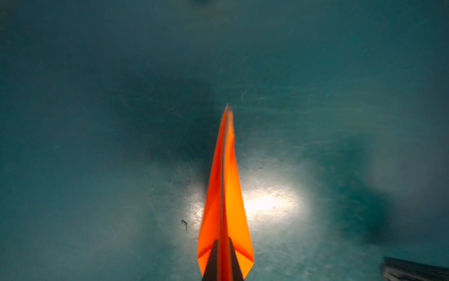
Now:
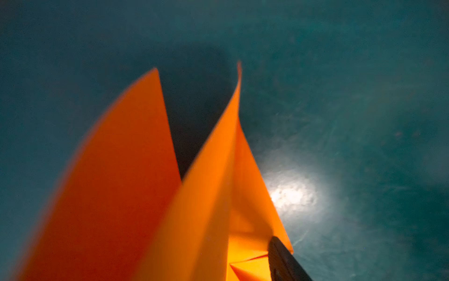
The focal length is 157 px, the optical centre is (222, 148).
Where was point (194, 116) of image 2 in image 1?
[201, 157]
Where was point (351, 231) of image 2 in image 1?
[300, 227]
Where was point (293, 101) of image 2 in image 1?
[260, 149]
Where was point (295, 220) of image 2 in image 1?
[263, 220]
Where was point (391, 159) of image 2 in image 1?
[320, 182]
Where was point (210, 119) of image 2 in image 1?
[210, 159]
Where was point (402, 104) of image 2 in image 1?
[322, 151]
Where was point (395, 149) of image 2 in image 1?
[321, 177]
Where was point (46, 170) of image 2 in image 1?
[104, 189]
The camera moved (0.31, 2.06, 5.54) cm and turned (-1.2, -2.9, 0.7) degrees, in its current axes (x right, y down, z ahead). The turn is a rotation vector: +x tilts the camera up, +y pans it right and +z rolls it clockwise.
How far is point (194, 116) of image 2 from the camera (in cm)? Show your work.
In image 1: (201, 157)
Lens distortion: small
Corrected for the turn = (201, 157) rotated by (1.2, 2.9, -0.7) degrees = (209, 154)
Shift in y = 154 - 116 = 38 px
Pixels from centre = 154 - 148 = 6 px
Depth = (focal length * move down - pixels from centre * move ahead) / shift = (157 * 2.06 - 6 * 5.54) / 38 = (323.42 - 33.24) / 38 = 290.18 / 38 = 7.6 cm
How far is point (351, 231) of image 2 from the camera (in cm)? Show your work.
In image 1: (300, 227)
Lens distortion: small, but non-square pixels can throw off triangulation
Depth by eye ~ 10.4 cm
